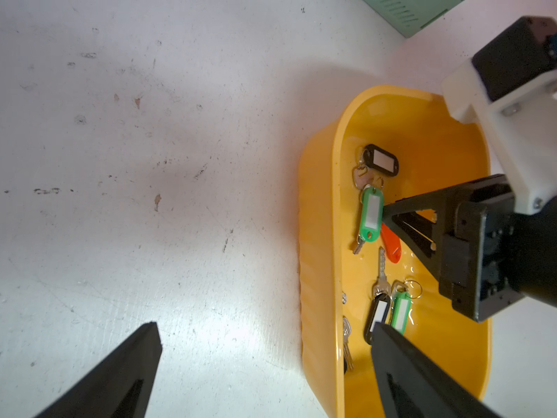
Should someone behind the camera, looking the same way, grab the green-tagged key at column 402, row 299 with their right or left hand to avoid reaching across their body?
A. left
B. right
B.
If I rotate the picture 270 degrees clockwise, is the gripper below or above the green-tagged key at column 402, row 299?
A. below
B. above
A.
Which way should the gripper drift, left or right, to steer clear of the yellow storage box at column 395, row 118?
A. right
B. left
B.
